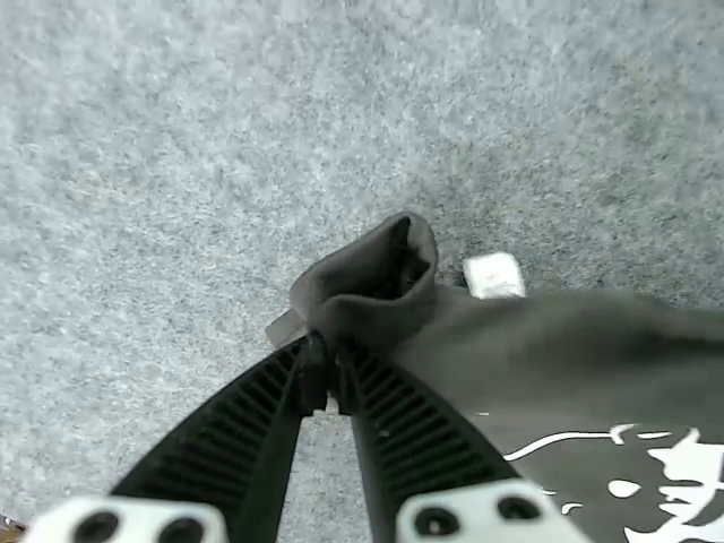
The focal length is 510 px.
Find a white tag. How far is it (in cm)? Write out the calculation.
Location: (493, 276)
Edge pixels: (465, 277), (521, 273)
Size in the image = sqrt((521 - 465)^2 + (277 - 273)^2) = 56 px
Real size: about 1.9 cm
Distance from the camera = focal length * real size / size in the image = 510 * 1.9 / 56 = 17.3 cm
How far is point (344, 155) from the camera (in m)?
0.16
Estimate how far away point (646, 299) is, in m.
0.17
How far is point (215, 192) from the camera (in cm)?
16.6
